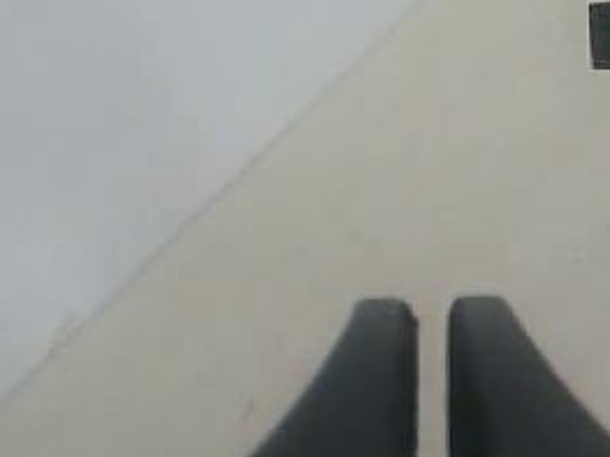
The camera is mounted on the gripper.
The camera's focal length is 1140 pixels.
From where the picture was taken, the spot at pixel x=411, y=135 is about 61.0cm away.
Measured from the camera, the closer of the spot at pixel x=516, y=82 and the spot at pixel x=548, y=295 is the spot at pixel x=548, y=295.
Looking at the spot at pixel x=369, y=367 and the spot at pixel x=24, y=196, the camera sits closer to the spot at pixel x=369, y=367.
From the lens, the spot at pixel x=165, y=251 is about 61.4cm away.
